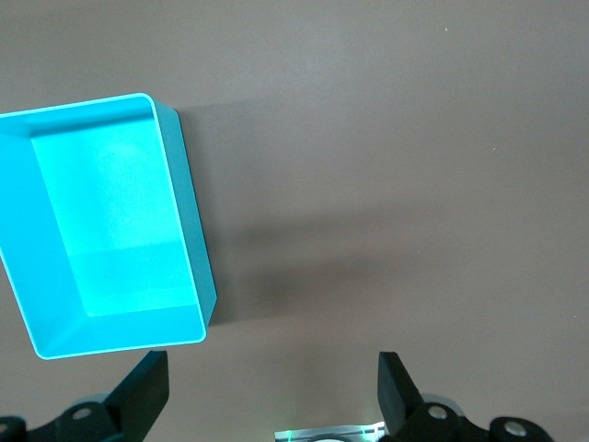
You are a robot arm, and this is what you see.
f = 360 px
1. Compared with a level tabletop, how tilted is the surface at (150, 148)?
roughly 1°
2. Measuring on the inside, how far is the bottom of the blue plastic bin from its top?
roughly 4.1 inches
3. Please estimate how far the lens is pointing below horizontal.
roughly 77°
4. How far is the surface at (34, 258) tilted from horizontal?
roughly 89°
